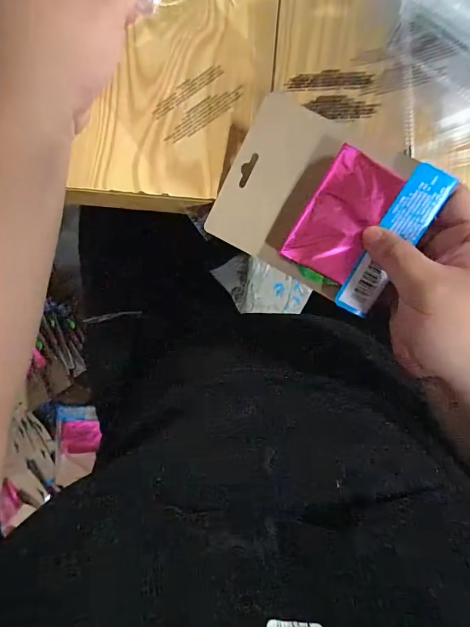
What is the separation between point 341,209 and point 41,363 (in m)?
0.619

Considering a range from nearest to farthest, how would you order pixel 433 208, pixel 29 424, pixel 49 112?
pixel 49 112 < pixel 433 208 < pixel 29 424

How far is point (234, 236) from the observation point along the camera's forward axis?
1.013 feet

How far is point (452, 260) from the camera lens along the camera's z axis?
24.7 centimetres

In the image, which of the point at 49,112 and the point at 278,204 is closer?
the point at 49,112

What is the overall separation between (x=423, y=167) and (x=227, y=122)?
156 millimetres

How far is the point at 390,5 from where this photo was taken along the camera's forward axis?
30.7 cm

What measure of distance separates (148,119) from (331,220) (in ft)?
0.565

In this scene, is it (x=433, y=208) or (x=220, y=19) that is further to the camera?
(x=220, y=19)

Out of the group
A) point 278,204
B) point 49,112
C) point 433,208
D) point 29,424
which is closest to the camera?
point 49,112

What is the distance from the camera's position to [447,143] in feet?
0.994

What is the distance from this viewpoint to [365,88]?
307 millimetres

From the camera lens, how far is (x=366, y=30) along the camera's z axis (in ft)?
1.011

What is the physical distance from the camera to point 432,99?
30.4 cm

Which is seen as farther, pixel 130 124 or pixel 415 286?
pixel 130 124

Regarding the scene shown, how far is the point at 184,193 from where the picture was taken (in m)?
0.307

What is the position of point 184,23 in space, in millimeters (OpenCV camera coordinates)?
(-42, -241, 315)

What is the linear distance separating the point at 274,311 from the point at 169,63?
2.518 feet

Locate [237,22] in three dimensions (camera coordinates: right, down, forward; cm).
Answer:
(0.2, -24.3, 31.7)

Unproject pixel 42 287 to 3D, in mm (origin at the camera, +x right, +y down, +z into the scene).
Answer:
(-153, -21, 301)

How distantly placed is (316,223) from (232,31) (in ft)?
0.598

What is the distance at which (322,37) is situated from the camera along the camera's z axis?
0.311 metres

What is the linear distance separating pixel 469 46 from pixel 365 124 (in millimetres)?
102
